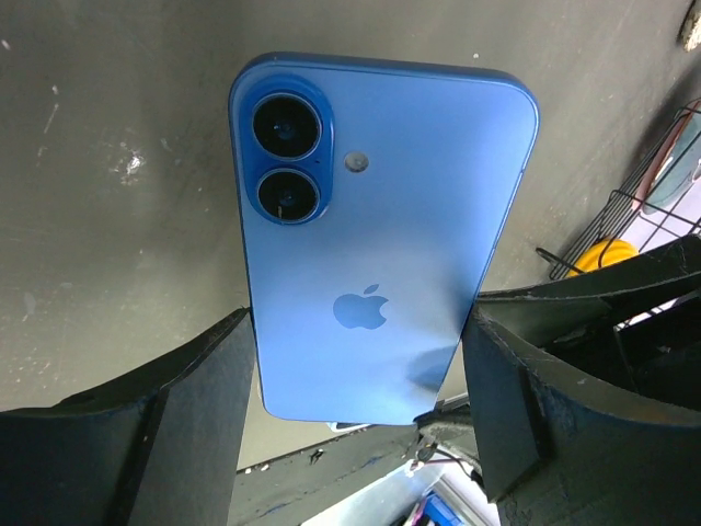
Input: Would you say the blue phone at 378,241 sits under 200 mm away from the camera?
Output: Yes.
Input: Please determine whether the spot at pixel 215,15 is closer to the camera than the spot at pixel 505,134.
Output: No.
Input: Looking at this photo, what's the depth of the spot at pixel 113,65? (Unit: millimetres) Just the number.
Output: 109
